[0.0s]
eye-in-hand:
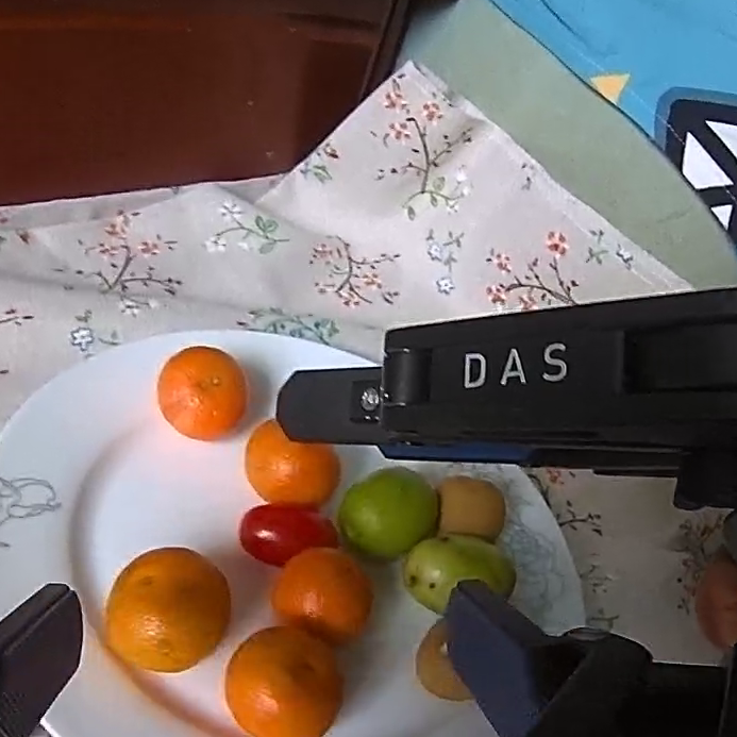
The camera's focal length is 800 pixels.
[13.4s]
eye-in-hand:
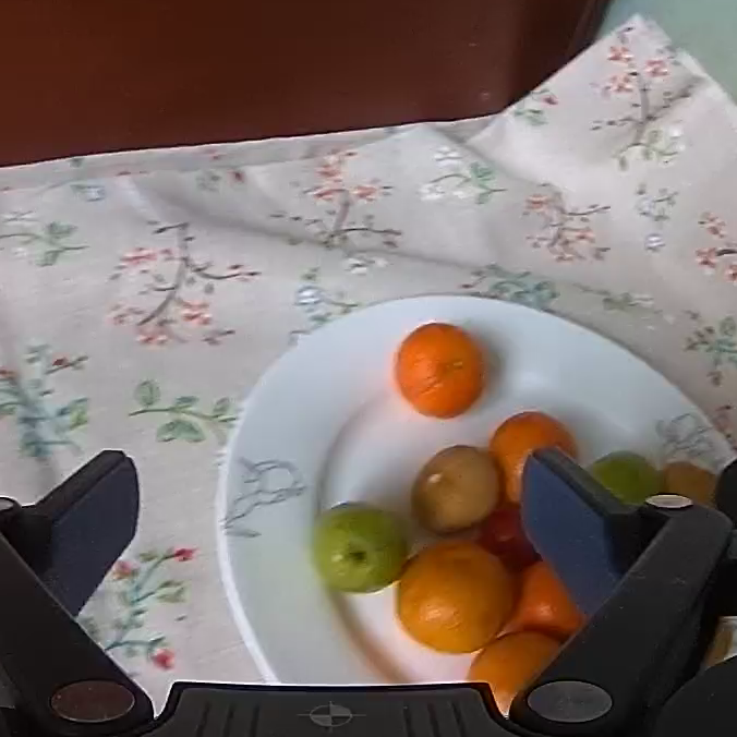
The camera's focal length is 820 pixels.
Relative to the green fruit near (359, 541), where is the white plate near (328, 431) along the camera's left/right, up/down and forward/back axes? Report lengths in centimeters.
0.8 centimetres to the left, then 1.9 centimetres up, then 5.6 centimetres forward
